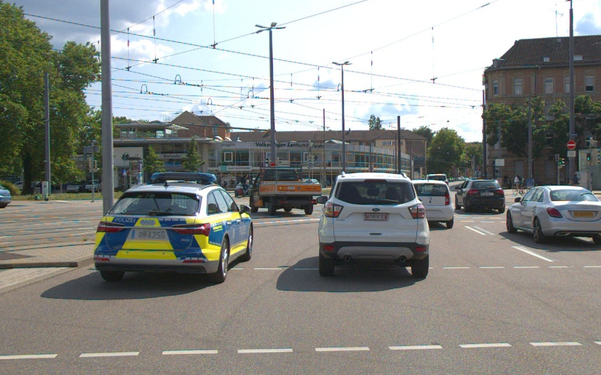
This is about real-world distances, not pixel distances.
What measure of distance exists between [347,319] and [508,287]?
11.8 feet

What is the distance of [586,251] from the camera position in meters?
15.2

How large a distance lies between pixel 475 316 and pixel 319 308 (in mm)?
1856

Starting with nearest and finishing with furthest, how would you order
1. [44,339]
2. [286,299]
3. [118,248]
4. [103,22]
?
1. [44,339]
2. [286,299]
3. [118,248]
4. [103,22]

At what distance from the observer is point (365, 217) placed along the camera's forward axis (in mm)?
10136

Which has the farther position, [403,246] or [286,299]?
[403,246]

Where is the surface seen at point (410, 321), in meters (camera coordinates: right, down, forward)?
(1.21, 1.40, 7.31)

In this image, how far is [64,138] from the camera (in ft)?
240

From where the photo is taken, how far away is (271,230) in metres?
20.2

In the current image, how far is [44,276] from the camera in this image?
10.7 metres

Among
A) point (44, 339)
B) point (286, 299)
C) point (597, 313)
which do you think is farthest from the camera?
point (286, 299)

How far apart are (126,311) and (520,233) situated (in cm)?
1396

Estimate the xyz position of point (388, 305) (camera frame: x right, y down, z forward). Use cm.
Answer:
(110, 140, 833)

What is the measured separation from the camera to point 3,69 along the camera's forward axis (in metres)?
65.3

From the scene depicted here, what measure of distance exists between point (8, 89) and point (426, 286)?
206 ft

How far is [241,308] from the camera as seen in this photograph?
8.07 m

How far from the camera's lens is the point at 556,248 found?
1576 cm

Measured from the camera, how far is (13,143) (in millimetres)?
67087

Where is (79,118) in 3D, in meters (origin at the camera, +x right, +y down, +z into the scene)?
(-24.43, -7.33, 75.39)

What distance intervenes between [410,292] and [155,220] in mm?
3656

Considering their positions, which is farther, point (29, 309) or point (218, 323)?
point (29, 309)

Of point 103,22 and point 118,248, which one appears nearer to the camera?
point 118,248

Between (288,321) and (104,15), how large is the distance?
1023cm
